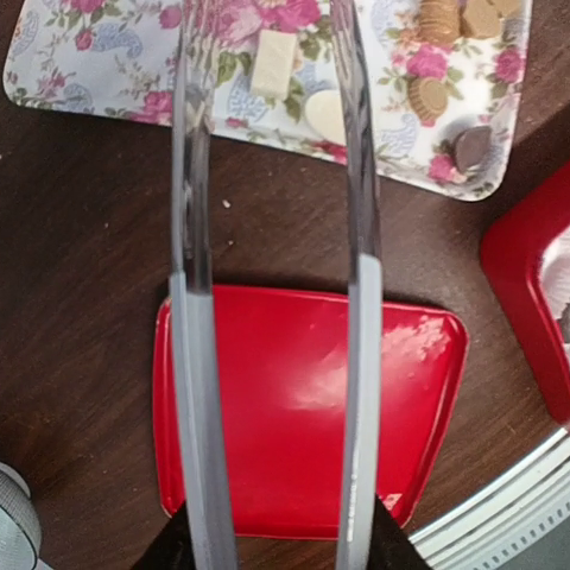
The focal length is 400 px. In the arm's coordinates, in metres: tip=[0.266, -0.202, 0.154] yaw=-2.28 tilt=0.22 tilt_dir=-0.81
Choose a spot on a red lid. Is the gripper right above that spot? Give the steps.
Red lid: at (282, 339)
Going straight down, the gripper lands at: (276, 339)
Error right in the image: about 0.004 m
Error up in the image: about 0.000 m
Image right, in the arm's axes = (cos(yaw), sin(yaw)) = (cos(-2.28), sin(-2.28)) = (-0.651, -0.759)
Image up, in the arm's axes = (-sin(yaw), cos(yaw)) = (0.759, -0.651)
Move = error right * image right + error up * image up = 0.004 * (-0.651, -0.759) + 0.000 * (0.759, -0.651) = (-0.003, -0.003) m
New position = tip + move = (0.266, -0.202) + (-0.003, -0.003) = (0.263, -0.205) m
Distance to move = sqrt((-0.003)^2 + (-0.003)^2) = 0.004 m
Lined up (within 0.02 m)? 0.004 < 0.02, so yes
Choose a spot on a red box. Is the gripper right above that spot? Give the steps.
Red box: at (513, 246)
Going straight down, the gripper lands at: (276, 339)
Error right in the image: about 0.125 m
Error up in the image: about 0.060 m
Image right, in the arm's axes = (cos(yaw), sin(yaw)) = (cos(-2.28), sin(-2.28)) = (-0.651, -0.759)
Image up, in the arm's axes = (-sin(yaw), cos(yaw)) = (0.759, -0.651)
Move = error right * image right + error up * image up = 0.125 * (-0.651, -0.759) + 0.060 * (0.759, -0.651) = (-0.036, -0.134) m
New position = tip + move = (0.266, -0.202) + (-0.036, -0.134) = (0.230, -0.336) m
Distance to move = sqrt((-0.036)^2 + (-0.134)^2) = 0.139 m
Lined up (within 0.02 m)? 0.139 >= 0.02, so no
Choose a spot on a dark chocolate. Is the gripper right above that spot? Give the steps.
Dark chocolate: at (569, 321)
Going straight down, the gripper lands at: (276, 339)
Error right in the image: about 0.188 m
Error up in the image: about 0.013 m
Image right, in the arm's axes = (cos(yaw), sin(yaw)) = (cos(-2.28), sin(-2.28)) = (-0.651, -0.759)
Image up, in the arm's axes = (-sin(yaw), cos(yaw)) = (0.759, -0.651)
Move = error right * image right + error up * image up = 0.188 * (-0.651, -0.759) + 0.013 * (0.759, -0.651) = (-0.113, -0.151) m
New position = tip + move = (0.266, -0.202) + (-0.113, -0.151) = (0.153, -0.353) m
Distance to move = sqrt((-0.113)^2 + (-0.151)^2) = 0.189 m
Lined up (within 0.02 m)? 0.189 >= 0.02, so no
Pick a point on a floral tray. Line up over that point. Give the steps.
Floral tray: at (83, 56)
Going straight down, the gripper lands at: (276, 339)
Error right in the image: about -0.112 m
Error up in the image: about 0.170 m
Image right, in the arm's axes = (cos(yaw), sin(yaw)) = (cos(-2.28), sin(-2.28)) = (-0.651, -0.759)
Image up, in the arm's axes = (-sin(yaw), cos(yaw)) = (0.759, -0.651)
Move = error right * image right + error up * image up = -0.112 * (-0.651, -0.759) + 0.170 * (0.759, -0.651) = (0.202, -0.026) m
New position = tip + move = (0.266, -0.202) + (0.202, -0.026) = (0.468, -0.228) m
Distance to move = sqrt(0.202^2 + (-0.026)^2) = 0.204 m
Lined up before the move (within 0.02 m)? 0.204 >= 0.02, so no
